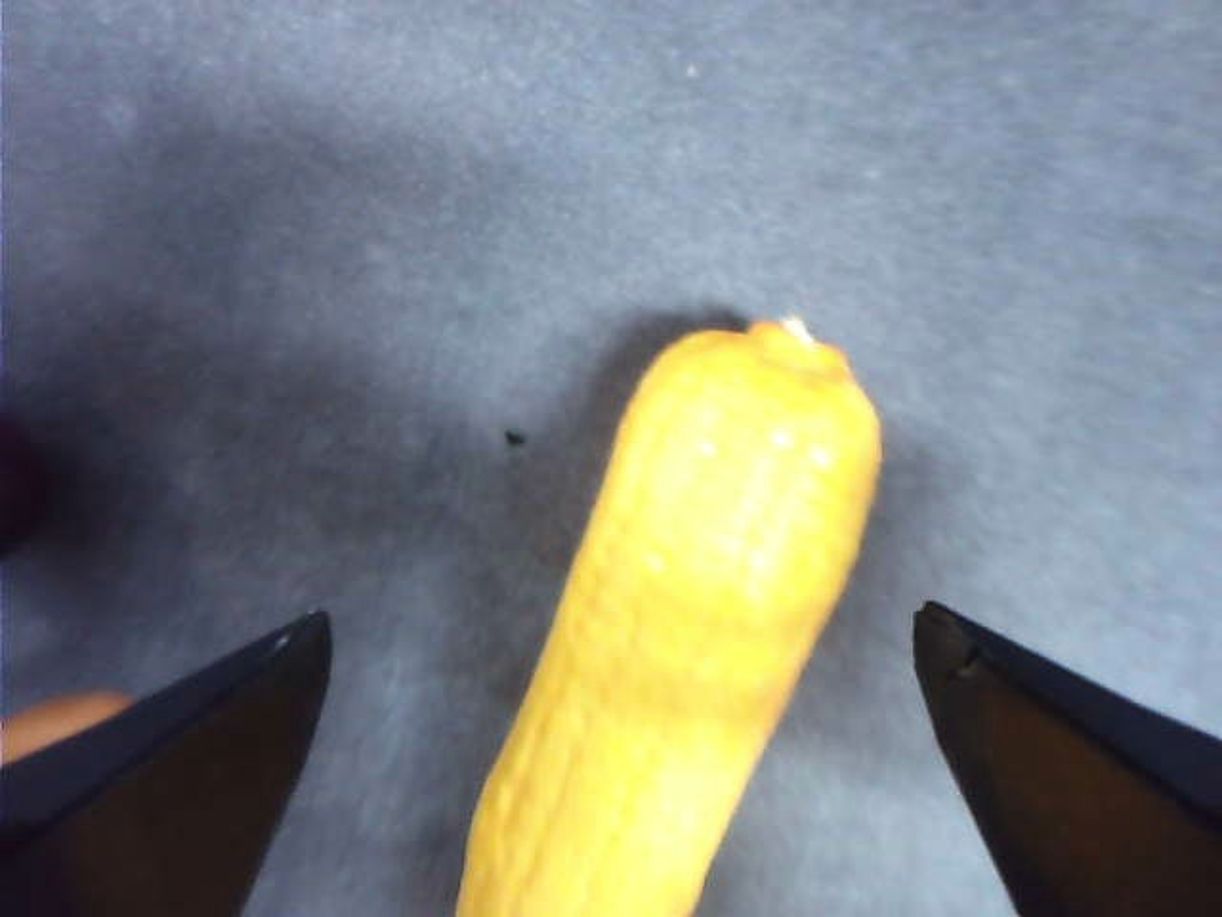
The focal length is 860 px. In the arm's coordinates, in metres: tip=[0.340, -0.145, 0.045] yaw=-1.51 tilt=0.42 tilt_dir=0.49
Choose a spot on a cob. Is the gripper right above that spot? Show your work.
Cob: pixel (690, 612)
Spot straight below the gripper: (624, 635)
Gap right in the image ≈ 0.010 m
Gap up in the image ≈ 0.004 m
Image right, in the arm's axes = (cos(yaw), sin(yaw)) = (cos(-1.51), sin(-1.51)) = (0.061, -0.998)
Image up, in the arm's axes = (-sin(yaw), cos(yaw)) = (0.998, 0.061)
Move = gap right * image right + gap up * image up = 0.010 * (0.061, -0.998) + 0.004 * (0.998, 0.061) = (0.005, -0.010) m
Target = tip + move = (0.340, -0.145) + (0.005, -0.010) = (0.345, -0.155) m
Distance to move = sqrt(0.005^2 + (-0.010)^2) = 0.011 m
Lined up (within 0.02 m)? 0.011 < 0.02, so yes
